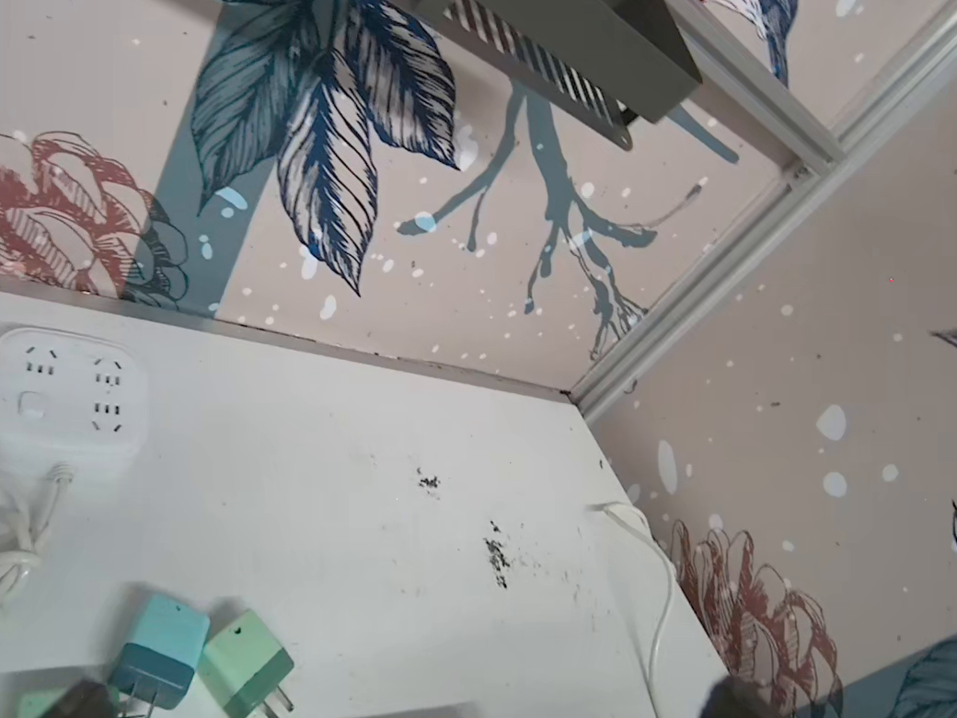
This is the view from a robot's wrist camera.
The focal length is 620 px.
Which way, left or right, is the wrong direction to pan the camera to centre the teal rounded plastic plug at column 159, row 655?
Right.

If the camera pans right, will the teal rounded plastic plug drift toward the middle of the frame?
No.

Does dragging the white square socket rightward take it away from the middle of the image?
No.

